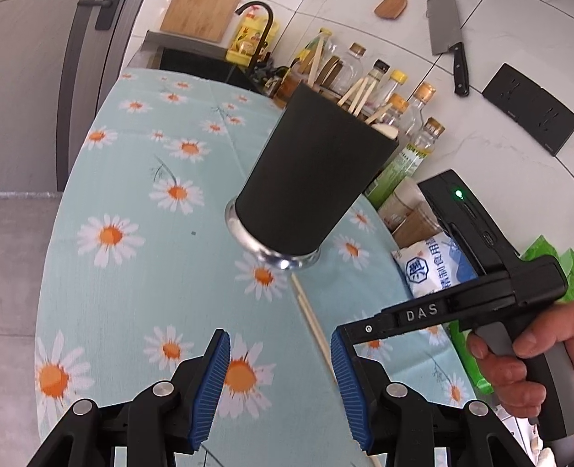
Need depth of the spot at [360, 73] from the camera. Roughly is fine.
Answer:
56 centimetres
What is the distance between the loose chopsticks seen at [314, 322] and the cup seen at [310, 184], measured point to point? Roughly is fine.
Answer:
13 centimetres
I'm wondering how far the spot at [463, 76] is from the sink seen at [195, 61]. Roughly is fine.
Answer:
92 centimetres
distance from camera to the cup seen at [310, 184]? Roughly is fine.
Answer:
24 centimetres
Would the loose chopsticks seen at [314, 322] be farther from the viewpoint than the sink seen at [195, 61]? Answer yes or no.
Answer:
No
